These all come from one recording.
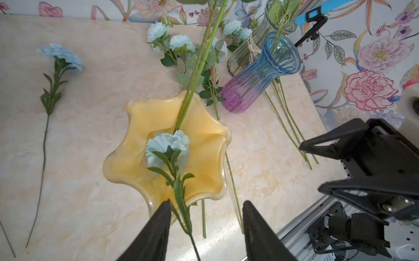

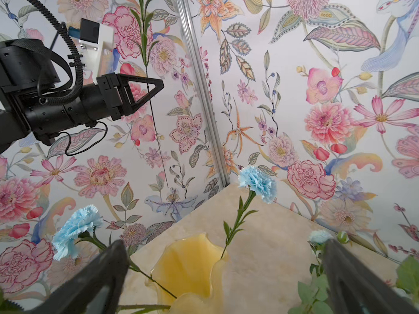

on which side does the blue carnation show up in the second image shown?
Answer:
left
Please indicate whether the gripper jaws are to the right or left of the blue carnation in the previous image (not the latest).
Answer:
right
